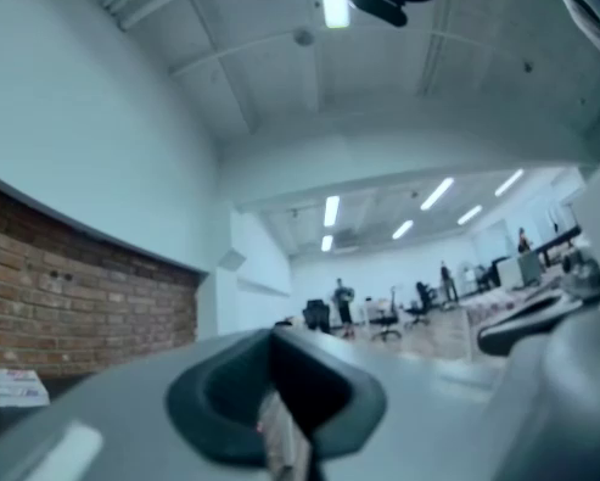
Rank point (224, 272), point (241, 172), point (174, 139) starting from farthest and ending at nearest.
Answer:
point (241, 172) → point (224, 272) → point (174, 139)

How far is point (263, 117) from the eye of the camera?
209.4 cm

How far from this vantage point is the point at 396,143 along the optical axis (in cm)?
186.4

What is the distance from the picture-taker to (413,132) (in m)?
1.903

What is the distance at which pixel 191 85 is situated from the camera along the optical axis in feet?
4.352

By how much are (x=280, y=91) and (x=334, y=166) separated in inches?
44.53

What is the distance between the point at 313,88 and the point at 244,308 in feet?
9.619

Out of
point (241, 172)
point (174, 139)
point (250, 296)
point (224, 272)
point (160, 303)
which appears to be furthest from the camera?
point (250, 296)

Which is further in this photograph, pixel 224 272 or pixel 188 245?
pixel 224 272

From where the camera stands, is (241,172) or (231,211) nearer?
(231,211)

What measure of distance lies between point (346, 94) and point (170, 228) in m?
2.573

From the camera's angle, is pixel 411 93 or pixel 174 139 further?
pixel 411 93

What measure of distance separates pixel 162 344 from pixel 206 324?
0.447 meters

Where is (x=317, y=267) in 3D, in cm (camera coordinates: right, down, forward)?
(57.6, 89.1, 612.3)

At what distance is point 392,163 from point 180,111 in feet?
7.039

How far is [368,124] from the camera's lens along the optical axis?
6.519ft

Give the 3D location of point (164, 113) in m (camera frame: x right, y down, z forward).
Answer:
(-1.025, -1.021, 1.026)

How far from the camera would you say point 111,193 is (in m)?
0.589

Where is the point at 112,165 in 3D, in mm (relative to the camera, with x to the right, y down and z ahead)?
(-926, -391, 593)

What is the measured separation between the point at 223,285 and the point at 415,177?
2287mm

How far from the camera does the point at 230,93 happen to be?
1534mm

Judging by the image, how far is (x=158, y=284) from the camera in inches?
38.93

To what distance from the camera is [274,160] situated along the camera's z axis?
1.922 m
